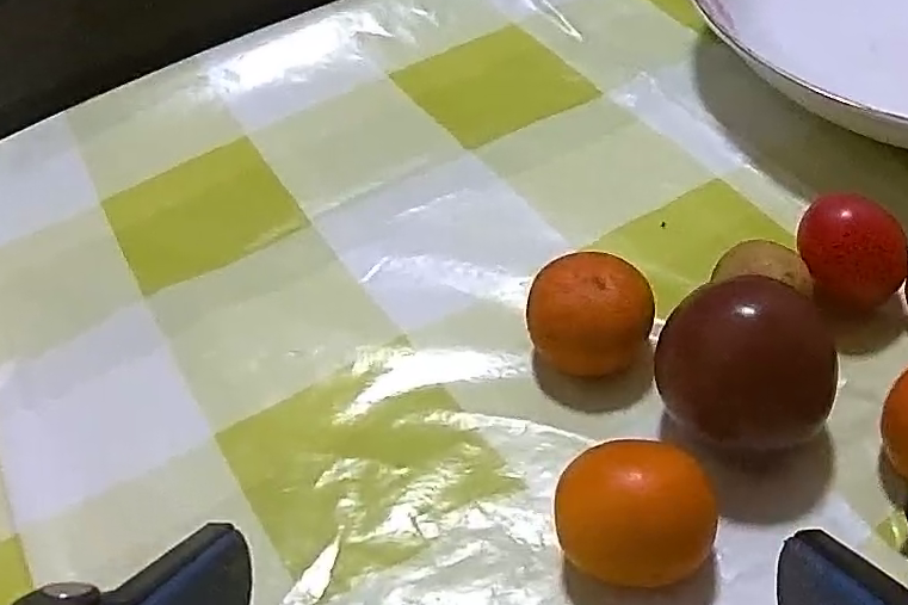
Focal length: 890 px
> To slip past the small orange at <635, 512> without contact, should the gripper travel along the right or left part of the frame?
left
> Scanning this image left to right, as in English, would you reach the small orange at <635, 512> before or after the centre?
after
